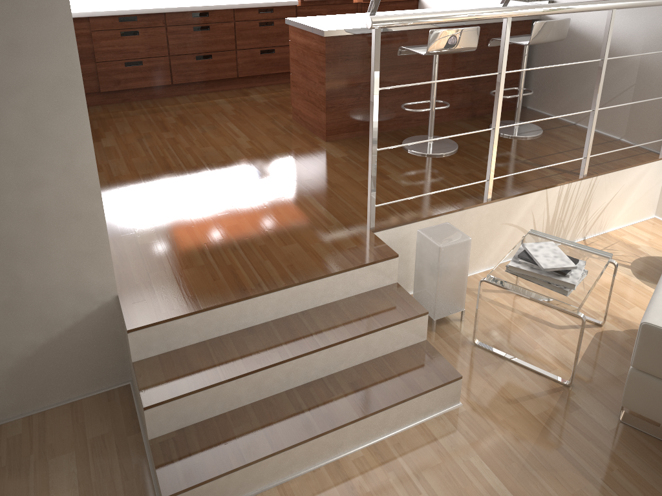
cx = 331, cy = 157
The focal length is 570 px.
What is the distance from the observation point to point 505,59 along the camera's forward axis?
9.42ft

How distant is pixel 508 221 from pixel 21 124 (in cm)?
252

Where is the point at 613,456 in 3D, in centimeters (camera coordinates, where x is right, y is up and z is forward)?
(106, -113, 213)

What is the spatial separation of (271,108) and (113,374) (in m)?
2.77

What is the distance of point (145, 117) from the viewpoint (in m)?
4.60

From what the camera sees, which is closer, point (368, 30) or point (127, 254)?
point (127, 254)

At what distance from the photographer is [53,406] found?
2.35m

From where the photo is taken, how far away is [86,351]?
7.69 ft

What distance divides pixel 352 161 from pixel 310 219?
2.79ft

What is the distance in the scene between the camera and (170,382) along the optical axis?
2074mm

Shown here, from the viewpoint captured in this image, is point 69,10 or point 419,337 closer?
point 69,10

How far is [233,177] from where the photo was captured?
3.45 meters

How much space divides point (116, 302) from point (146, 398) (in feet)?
1.56

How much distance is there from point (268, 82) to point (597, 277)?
374 cm

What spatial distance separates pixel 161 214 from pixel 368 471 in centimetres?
162

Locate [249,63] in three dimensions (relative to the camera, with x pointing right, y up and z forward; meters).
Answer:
(-0.77, 0.89, 5.37)

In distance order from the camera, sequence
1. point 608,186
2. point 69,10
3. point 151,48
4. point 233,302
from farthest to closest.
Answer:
point 151,48 > point 608,186 > point 233,302 > point 69,10

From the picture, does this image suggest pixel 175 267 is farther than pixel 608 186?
No

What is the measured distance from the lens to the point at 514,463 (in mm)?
2102

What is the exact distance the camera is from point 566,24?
3905 mm

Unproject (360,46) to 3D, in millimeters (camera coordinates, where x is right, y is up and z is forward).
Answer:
(203, 771, 3916)

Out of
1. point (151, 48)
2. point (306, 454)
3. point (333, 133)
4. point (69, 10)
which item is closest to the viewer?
point (69, 10)

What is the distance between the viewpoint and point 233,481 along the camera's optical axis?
1.93 meters
